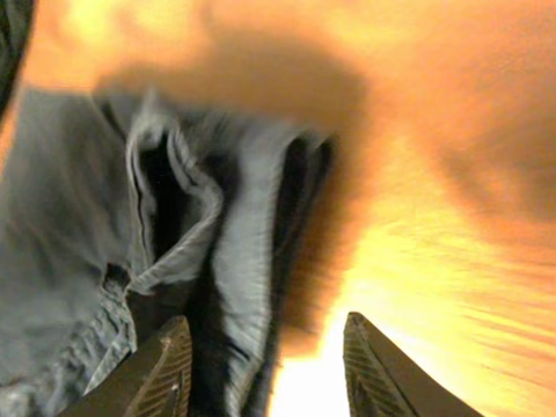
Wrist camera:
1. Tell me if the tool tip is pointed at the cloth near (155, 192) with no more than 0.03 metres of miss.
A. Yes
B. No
B.
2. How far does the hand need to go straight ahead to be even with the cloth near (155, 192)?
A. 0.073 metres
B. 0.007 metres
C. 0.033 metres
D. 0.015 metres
A.
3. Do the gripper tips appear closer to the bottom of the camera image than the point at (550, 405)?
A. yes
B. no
B.
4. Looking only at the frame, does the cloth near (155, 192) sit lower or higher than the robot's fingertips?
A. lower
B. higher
B.
